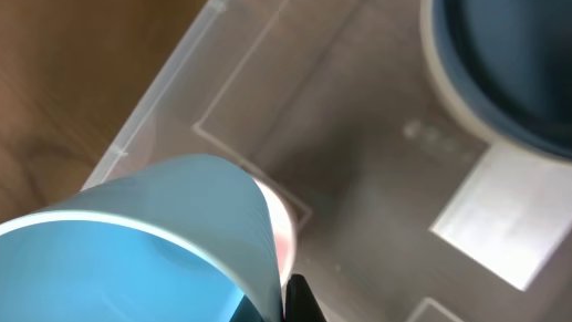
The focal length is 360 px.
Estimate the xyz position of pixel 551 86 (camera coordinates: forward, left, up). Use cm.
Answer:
(22.9, -16.6, 4.6)

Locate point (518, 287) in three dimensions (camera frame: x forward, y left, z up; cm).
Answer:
(24.6, -15.9, -8.7)

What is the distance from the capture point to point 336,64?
0.283 metres

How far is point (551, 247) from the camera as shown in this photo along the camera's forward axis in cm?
24.5

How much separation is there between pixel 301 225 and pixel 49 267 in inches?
7.50

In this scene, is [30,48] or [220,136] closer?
[220,136]

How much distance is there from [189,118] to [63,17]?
165mm

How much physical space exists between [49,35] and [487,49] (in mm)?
369

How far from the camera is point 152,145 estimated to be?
1.001ft

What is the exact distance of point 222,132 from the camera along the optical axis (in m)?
0.295

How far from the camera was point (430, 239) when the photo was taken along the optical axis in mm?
259

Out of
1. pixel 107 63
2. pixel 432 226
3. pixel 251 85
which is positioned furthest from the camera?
pixel 107 63

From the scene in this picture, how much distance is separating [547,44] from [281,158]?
0.191 m

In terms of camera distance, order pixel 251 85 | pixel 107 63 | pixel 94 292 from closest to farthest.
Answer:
pixel 94 292
pixel 251 85
pixel 107 63

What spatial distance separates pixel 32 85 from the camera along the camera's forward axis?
33.2cm

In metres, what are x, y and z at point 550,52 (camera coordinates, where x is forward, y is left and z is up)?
(0.232, -0.167, 0.068)

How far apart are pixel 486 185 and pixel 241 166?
18.0 centimetres

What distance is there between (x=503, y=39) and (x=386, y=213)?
138 millimetres

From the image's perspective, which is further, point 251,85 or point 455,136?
point 251,85

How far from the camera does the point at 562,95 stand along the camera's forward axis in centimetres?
22.6

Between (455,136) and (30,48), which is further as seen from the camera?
(30,48)

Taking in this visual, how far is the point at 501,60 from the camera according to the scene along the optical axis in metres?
0.236

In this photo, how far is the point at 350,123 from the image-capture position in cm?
27.7
